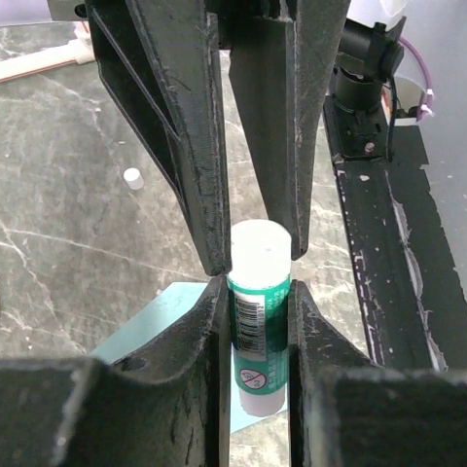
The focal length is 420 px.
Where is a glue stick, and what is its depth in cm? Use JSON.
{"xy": [259, 274], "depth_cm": 11.7}
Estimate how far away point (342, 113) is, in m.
0.57
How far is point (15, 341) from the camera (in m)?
0.45
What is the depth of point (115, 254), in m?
0.50
